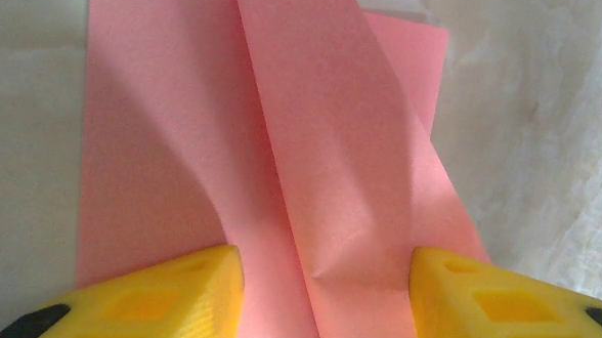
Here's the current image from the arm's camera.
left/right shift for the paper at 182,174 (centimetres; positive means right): -3
